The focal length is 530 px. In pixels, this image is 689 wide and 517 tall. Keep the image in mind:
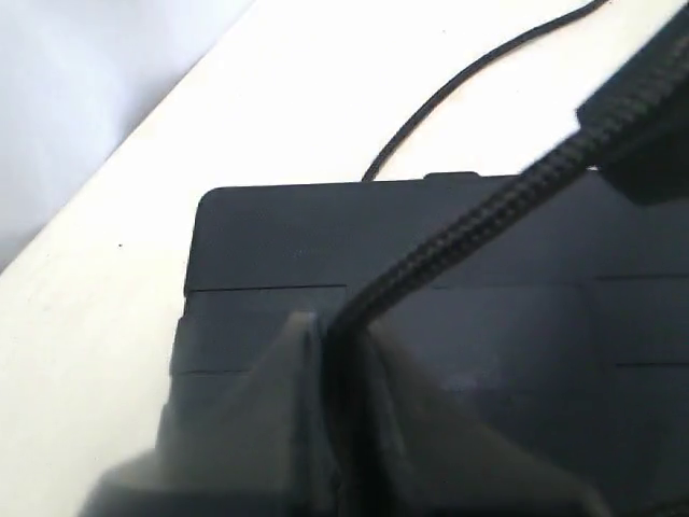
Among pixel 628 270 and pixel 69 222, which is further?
pixel 69 222

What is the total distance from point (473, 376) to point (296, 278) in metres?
0.090

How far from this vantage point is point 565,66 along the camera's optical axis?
38.1 centimetres

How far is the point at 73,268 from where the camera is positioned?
0.346 metres

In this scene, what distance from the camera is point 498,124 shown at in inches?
14.26

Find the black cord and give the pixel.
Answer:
[474,231]

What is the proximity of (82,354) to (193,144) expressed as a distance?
0.534 feet

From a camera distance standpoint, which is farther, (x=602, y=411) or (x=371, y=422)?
(x=602, y=411)

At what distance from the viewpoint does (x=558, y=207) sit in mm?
259

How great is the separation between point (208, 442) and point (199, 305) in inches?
7.42

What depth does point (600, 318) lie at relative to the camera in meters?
0.227

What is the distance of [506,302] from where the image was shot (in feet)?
0.772

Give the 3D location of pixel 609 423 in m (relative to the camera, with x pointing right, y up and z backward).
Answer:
(0.102, -0.072, -0.204)

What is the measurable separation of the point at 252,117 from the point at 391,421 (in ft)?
1.152

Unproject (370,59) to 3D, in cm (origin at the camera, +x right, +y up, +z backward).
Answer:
(2.2, 13.5, -41.1)

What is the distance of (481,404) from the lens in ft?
0.700

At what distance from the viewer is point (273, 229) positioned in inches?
10.50
